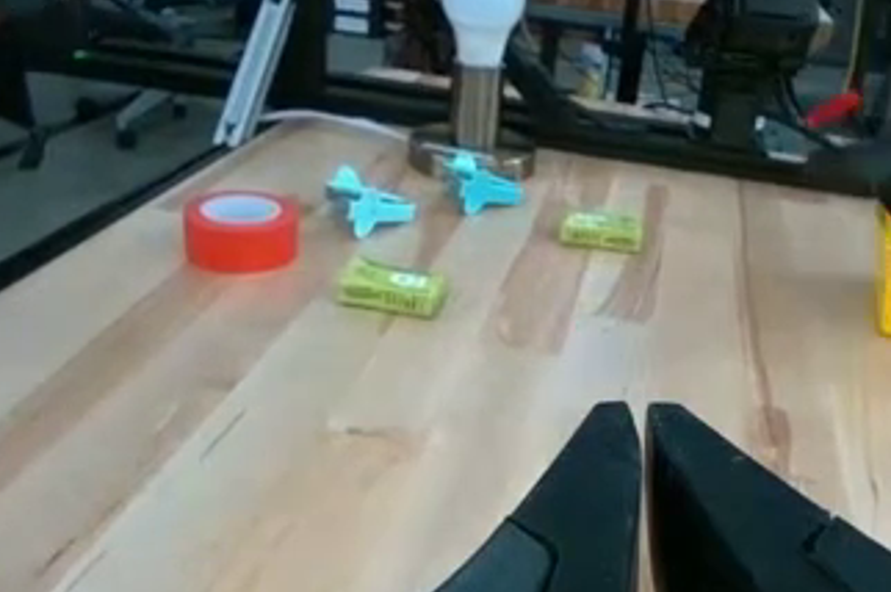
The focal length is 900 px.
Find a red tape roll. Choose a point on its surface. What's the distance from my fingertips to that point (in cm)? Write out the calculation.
Where the fingertips would meet: pixel (656, 451), depth ≈ 10.9 cm
Red tape roll: pixel (239, 222), depth ≈ 48.4 cm
Forward = object depth - fingertip depth = 48.4 - 10.9 = 37.5 cm
Right of the fingertips ≈ -18.8 cm
Down from the fingertips ≈ -5.9 cm
Distance = sqrt(forward^2 + right^2 + down^2) = sqrt(37.5^2 + (-18.8)^2 + (-5.9)^2) = 42.4 cm
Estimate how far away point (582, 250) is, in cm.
56.6
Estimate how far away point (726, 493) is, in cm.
8.0
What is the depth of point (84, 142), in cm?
298.1
